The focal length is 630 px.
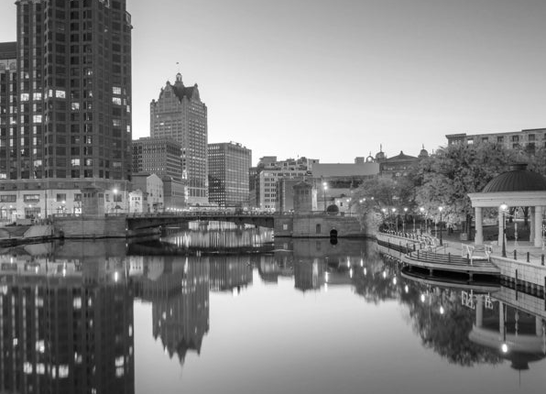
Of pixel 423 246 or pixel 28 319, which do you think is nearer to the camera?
pixel 28 319

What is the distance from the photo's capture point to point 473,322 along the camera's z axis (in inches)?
1673

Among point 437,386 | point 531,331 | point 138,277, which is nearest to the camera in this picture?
point 437,386

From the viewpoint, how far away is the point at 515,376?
3062cm

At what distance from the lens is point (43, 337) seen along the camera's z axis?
41915mm

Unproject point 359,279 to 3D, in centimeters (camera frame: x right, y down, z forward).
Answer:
(951, 894, 7061)

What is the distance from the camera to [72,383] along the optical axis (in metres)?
31.0

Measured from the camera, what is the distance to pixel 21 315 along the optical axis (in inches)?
1968

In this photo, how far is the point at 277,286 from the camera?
227 ft

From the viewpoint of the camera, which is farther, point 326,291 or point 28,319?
point 326,291

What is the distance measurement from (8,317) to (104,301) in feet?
32.6

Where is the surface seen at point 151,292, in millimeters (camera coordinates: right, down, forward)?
(-12082, 9460, 63946)

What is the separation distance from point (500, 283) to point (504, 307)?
11.5m

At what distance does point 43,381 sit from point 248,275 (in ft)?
164

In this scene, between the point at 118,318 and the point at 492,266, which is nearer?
the point at 118,318

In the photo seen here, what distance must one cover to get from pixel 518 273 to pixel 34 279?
52.5 meters

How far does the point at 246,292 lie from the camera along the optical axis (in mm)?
64861

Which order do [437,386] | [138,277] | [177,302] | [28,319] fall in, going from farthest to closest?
[138,277] → [177,302] → [28,319] → [437,386]

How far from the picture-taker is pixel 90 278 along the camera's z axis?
7596 centimetres

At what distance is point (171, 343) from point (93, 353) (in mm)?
4799

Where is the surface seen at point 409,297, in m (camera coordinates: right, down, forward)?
(11.68, 8.50, 54.92)

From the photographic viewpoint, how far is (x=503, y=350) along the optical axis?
3523cm

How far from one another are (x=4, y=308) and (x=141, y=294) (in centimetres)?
1315
